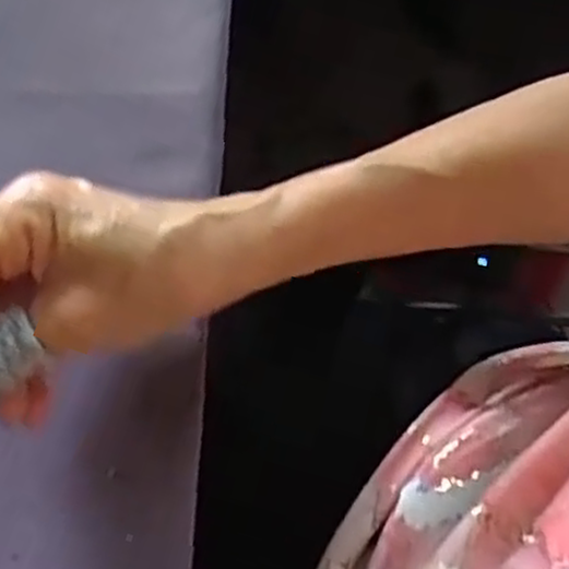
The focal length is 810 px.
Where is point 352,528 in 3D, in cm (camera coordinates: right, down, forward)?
(3.1, 10.7, 39.8)

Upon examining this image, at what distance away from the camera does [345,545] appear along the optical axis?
39.6 centimetres

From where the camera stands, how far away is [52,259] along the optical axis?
268mm

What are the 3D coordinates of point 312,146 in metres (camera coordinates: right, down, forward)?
(0.032, -0.159, 0.912)

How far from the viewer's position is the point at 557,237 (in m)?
0.359

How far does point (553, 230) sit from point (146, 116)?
7.54 inches

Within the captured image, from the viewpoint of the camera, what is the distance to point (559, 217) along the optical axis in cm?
34.8

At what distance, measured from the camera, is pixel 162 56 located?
377 millimetres

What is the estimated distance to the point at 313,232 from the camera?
303mm

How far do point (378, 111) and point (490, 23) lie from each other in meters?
0.166

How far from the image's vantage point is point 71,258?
0.880ft

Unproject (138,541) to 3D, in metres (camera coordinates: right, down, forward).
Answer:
(-0.055, 0.094, 0.335)

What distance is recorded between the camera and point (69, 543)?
1.072 feet

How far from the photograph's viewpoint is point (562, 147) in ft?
1.095
